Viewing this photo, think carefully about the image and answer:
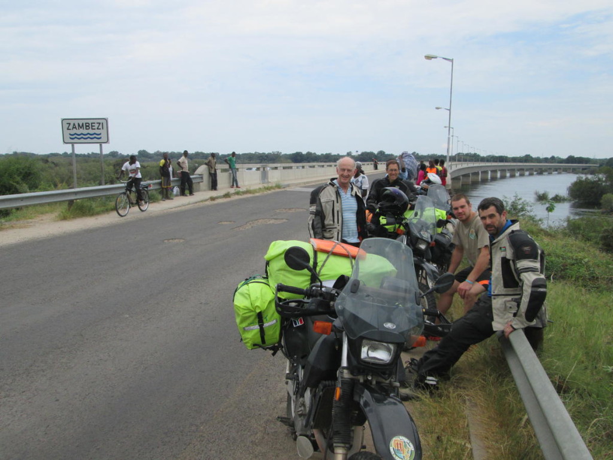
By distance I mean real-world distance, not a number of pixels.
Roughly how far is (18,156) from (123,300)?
18559mm

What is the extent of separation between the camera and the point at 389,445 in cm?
232

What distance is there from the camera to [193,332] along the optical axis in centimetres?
580

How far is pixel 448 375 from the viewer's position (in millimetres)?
4414

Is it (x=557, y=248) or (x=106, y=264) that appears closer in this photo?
(x=106, y=264)

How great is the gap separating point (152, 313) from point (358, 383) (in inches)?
171

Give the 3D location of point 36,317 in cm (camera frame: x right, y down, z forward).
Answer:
(-321, 105, 613)

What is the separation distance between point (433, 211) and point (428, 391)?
263cm

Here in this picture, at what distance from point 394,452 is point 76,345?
13.4ft

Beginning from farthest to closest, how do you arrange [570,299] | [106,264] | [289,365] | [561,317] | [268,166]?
[268,166]
[106,264]
[570,299]
[561,317]
[289,365]

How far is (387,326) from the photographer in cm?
254

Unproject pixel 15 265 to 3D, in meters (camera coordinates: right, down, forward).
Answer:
(-5.00, 0.60, 8.83)

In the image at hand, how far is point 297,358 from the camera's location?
11.1 ft

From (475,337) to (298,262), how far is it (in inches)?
80.4

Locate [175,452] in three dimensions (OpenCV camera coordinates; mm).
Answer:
(-888, 1510, 3494)

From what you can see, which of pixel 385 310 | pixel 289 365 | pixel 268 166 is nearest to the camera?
pixel 385 310

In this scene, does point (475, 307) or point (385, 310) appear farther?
point (475, 307)

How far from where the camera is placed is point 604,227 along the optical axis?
26031 mm

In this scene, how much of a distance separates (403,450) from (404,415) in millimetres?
183

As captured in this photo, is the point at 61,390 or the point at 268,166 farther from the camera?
the point at 268,166

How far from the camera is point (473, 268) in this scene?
5.11 metres

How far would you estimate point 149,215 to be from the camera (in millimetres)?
15750

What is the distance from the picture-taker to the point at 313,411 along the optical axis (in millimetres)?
2926
